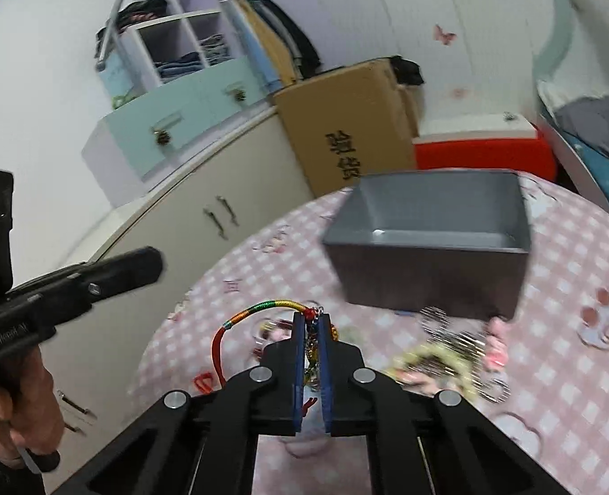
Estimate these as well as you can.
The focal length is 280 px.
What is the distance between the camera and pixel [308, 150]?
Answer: 1123 mm.
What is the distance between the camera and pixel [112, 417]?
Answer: 517 mm.
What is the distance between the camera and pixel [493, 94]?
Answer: 1094 mm.
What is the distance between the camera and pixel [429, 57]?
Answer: 1138 mm.
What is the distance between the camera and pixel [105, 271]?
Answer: 108 mm.
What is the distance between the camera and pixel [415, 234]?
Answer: 252 mm.
